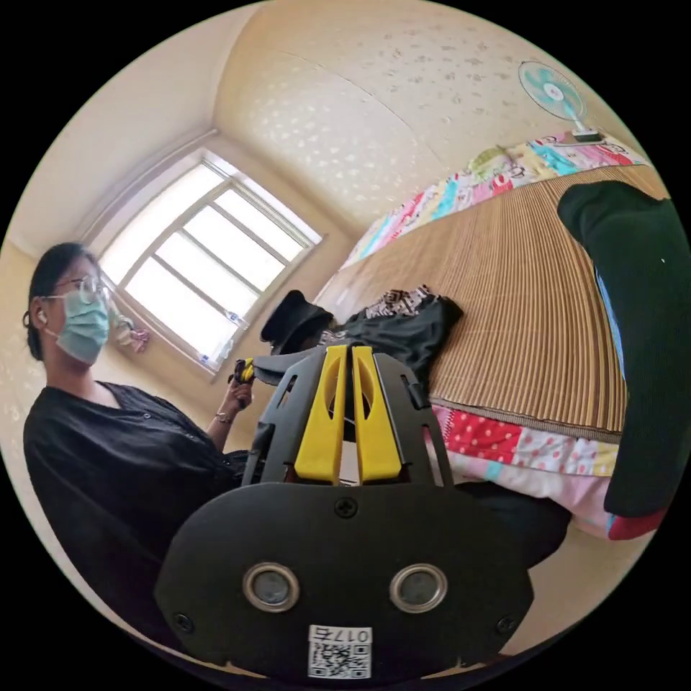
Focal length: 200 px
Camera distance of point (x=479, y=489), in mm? That's 226 mm.
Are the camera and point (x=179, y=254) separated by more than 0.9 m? Yes
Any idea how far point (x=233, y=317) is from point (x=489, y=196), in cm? My estimate is 224.8 cm.
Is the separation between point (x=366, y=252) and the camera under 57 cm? No
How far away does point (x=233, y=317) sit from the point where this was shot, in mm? Estimated at 1890 mm.
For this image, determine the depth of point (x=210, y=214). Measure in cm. About 171.7 cm.
